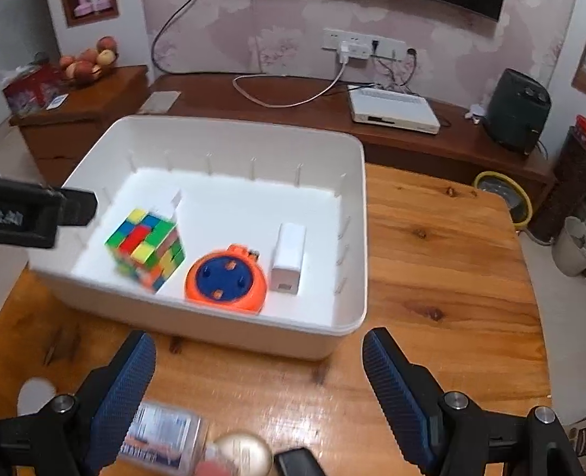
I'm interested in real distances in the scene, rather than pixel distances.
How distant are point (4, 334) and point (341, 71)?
1324mm

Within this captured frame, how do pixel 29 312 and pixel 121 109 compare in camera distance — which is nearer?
pixel 29 312

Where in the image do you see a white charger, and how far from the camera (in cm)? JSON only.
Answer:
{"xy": [289, 260], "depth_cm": 29.5}

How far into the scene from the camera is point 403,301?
330mm

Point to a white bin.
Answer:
(356,209)

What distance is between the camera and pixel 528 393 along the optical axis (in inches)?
10.41

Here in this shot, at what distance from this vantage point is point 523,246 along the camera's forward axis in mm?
1254

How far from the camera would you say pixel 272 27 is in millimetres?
1103

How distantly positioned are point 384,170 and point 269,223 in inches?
7.84

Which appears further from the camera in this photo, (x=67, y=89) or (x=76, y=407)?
(x=67, y=89)

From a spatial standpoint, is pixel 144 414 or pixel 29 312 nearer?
pixel 144 414

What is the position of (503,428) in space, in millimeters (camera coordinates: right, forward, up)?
(51, 58, -44)

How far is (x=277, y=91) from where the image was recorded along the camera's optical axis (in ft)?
3.839

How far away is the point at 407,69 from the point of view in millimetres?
1177

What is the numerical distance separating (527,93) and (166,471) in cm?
138.8

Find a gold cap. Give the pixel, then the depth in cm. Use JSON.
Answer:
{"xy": [243, 453], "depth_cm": 21.2}

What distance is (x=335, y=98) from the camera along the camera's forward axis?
45.64 inches

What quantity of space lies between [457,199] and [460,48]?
3.396 feet

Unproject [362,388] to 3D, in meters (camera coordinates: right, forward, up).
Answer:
(0.063, 0.270, -0.132)

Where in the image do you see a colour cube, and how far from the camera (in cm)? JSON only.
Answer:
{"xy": [147, 249], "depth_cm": 27.9}

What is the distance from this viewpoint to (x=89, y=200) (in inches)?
5.79

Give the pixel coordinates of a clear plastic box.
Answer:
(161, 439)
